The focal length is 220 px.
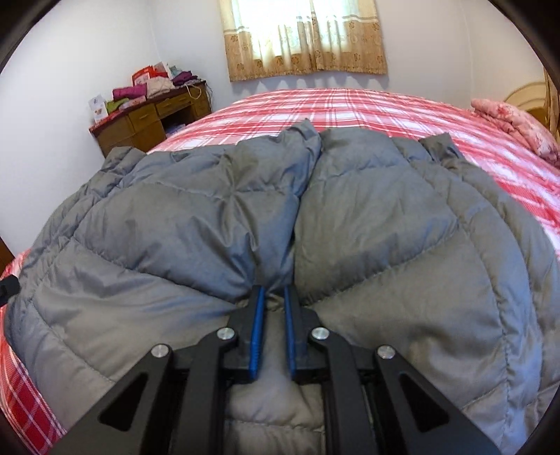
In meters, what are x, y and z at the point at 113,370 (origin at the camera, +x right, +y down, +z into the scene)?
(-0.087, 0.073, 0.075)

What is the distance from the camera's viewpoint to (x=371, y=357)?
0.214 ft

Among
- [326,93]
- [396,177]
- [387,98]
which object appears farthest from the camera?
[326,93]

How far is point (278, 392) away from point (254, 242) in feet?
0.261

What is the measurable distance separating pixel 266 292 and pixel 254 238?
0.031 meters

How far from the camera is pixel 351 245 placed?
103mm

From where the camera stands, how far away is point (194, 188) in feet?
0.489

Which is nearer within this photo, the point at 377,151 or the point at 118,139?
the point at 377,151

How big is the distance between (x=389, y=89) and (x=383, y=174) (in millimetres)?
2007

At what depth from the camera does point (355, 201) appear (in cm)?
11.7

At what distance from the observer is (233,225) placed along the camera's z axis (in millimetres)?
126

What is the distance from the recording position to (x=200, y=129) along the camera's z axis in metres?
0.503

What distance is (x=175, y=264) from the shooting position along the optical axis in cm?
11.5

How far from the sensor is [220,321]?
0.101 meters

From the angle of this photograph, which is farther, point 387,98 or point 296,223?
point 387,98

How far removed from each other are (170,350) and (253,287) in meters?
0.058

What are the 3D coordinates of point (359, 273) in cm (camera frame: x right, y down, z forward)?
(4.3, 1.7, 9.9)
